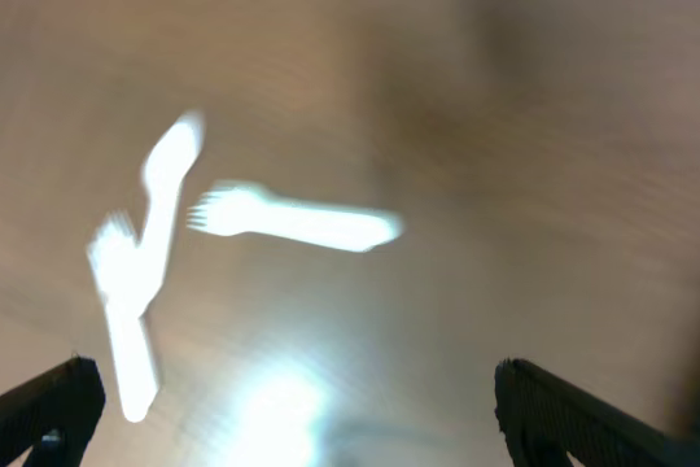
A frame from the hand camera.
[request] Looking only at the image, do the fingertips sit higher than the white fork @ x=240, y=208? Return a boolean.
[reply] False
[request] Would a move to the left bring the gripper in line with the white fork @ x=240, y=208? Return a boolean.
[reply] True
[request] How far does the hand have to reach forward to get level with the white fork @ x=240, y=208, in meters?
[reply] 0.254
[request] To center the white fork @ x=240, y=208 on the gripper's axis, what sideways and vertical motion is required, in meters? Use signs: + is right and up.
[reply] -0.043, -0.063
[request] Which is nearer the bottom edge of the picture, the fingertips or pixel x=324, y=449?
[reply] Pixel x=324, y=449
